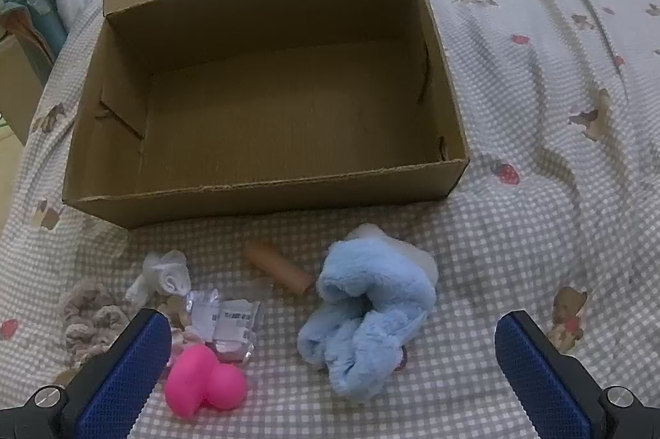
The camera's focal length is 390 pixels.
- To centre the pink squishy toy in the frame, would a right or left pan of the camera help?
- Left
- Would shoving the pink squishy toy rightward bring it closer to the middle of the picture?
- Yes
